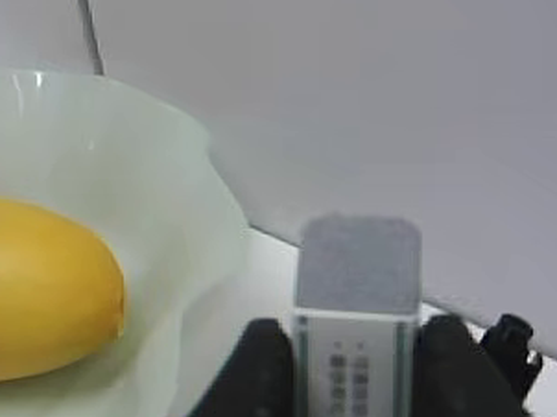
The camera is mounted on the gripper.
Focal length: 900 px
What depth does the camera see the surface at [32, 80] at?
39.5cm

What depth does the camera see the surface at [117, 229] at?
37.7cm

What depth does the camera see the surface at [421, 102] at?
30.0cm

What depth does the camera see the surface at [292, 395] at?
10.8cm

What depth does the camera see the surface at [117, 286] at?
32.3cm

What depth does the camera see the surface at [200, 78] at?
35.8cm

